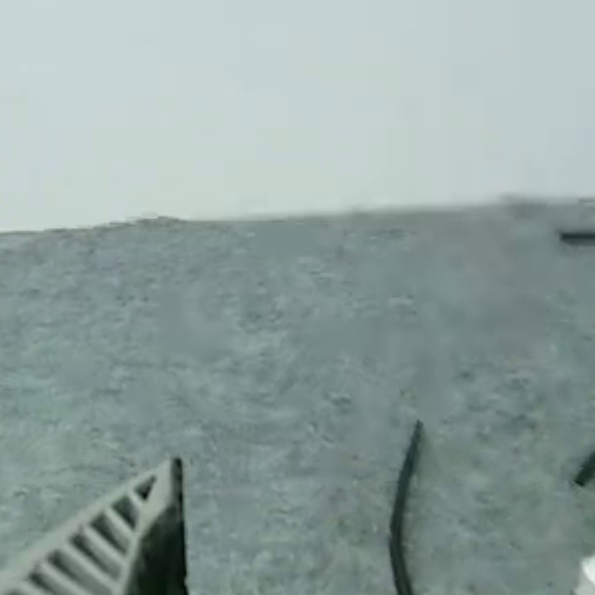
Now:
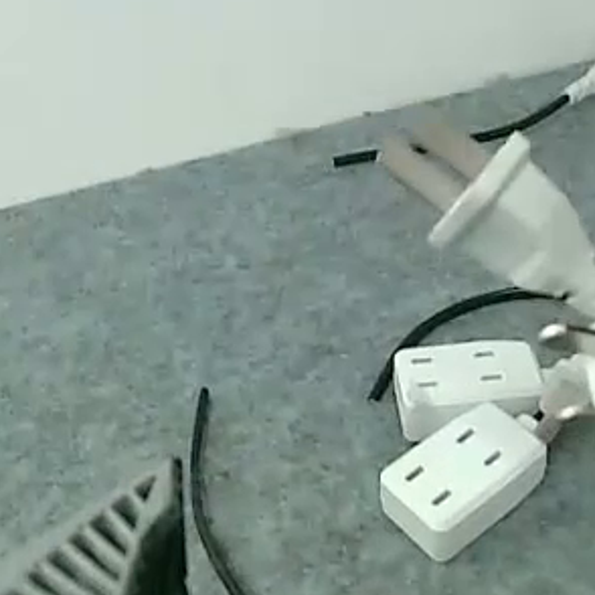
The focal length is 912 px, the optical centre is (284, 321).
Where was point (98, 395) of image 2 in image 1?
[272, 418]
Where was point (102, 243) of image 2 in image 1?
[298, 272]
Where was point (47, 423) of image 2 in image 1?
[215, 435]
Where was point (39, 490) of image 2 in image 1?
[195, 499]
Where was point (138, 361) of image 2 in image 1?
[319, 392]
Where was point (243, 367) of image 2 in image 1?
[433, 421]
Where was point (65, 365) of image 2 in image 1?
[245, 381]
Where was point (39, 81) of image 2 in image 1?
[272, 102]
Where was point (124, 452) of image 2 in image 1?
[290, 479]
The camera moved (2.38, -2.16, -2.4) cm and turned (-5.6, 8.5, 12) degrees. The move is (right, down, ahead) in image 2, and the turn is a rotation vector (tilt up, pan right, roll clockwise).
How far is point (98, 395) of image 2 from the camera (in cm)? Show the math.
Same point in image 1: (272, 418)
Lens distortion: small
Without the rotation = (272, 418) rotated by (5.6, -8.5, -12) degrees = (148, 344)
Disparity in y = 344 - 395 = -51 px
Pixels from centre = 344 - 321 = 23 px
Depth = (focal length * move down - pixels from centre * move ahead) / disparity = (912 * (-2.16) - 23 * (-2.4)) / (-51) = (-1969.92 - (-55.2)) / (-51) = -1914.72 / (-51) = 37.5 cm
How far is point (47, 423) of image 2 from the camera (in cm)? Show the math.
Same point in image 1: (215, 435)
Lens distortion: small
Without the rotation = (215, 435) rotated by (5.6, -8.5, -12) degrees = (95, 373)
Disparity in y = 373 - 423 = -50 px
Pixels from centre = 373 - 321 = 52 px
Depth = (focal length * move down - pixels from centre * move ahead) / disparity = (912 * (-2.16) - 52 * (-2.4)) / (-50) = (-1969.92 - (-124.8)) / (-50) = -1845.12 / (-50) = 36.9 cm
